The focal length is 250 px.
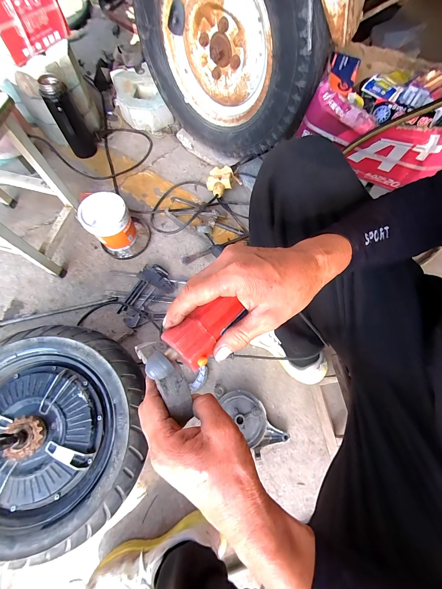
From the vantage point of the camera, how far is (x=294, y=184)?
12.19 inches

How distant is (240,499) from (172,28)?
96.8 centimetres

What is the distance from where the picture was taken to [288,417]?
0.608 m

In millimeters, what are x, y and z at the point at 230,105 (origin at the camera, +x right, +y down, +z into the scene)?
(29, -567, 743)

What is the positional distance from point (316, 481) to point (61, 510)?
51.1 centimetres

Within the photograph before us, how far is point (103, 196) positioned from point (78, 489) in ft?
2.103

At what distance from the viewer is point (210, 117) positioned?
2.561ft

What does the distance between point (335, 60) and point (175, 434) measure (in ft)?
2.944

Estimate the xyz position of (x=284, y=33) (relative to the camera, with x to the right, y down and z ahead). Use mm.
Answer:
(135, -554, 524)

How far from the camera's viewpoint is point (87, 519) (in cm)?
39.5

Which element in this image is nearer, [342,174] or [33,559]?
[342,174]

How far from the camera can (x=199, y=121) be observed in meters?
0.784

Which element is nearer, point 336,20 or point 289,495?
point 336,20

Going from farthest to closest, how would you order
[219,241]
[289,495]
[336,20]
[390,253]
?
[219,241] → [289,495] → [336,20] → [390,253]

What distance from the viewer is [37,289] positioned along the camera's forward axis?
69.3 cm

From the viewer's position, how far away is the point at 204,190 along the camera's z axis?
2.747 feet

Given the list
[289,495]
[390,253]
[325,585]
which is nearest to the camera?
[325,585]

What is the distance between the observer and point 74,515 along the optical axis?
39.8cm

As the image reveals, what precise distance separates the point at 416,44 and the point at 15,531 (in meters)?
1.922

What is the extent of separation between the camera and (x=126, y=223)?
26.17 inches

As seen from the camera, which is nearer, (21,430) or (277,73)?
(21,430)

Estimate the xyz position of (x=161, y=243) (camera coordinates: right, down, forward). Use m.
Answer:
(-0.184, -0.158, 0.764)

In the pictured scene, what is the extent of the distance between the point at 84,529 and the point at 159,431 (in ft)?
1.183
